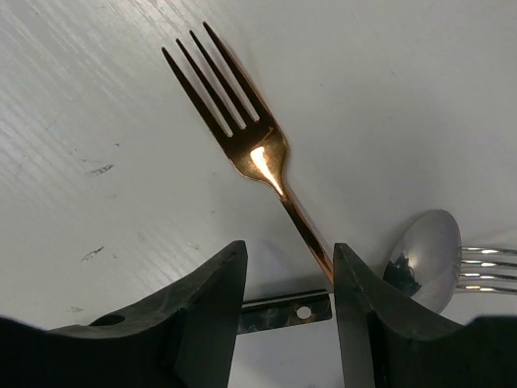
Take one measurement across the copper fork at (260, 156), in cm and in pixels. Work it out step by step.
Actual size ≈ 2.3 cm
Edge pixels: (238, 171), (286, 140)
Apparent size = √((286 - 238)² + (171 - 140)²) = 57 px
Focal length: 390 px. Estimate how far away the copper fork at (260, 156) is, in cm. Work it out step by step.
Distance = focal length × actual size / apparent size = 390 × 2.3 / 57 = 15.7 cm
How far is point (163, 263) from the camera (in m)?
0.168
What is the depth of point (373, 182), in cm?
16.5
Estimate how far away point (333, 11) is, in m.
0.142
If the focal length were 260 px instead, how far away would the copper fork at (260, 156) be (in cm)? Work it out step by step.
Distance = focal length × actual size / apparent size = 260 × 2.3 / 57 = 10.5 cm
